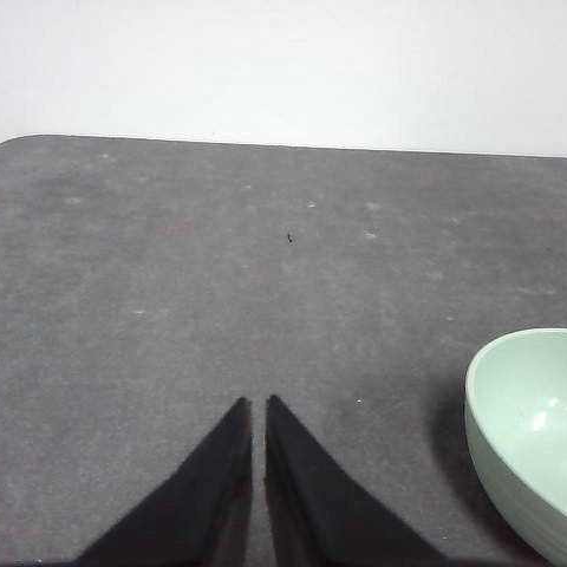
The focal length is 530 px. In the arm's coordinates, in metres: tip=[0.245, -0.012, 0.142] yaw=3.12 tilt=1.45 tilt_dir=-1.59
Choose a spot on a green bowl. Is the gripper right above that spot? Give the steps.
Green bowl: at (558, 437)
Spot straight below the gripper: below the image
Offset right in the image: about 0.160 m
Offset up in the image: about 0.120 m
Image right, in the arm's axes = (cos(yaw), sin(yaw)) = (cos(3.12), sin(3.12)) = (-1.000, 0.022)
Image up, in the arm's axes = (-sin(yaw), cos(yaw)) = (-0.022, -1.000)
Move = offset right * image right + offset up * image up = 0.160 * (-1.000, 0.022) + 0.120 * (-0.022, -1.000) = (-0.163, -0.116) m
Target = tip + move = (0.245, -0.012) + (-0.163, -0.116) = (0.082, -0.128) m
Length of the move = sqrt((-0.163)^2 + (-0.116)^2) = 0.200 m
Lined up (within 0.02 m)? 0.200 >= 0.02, so no
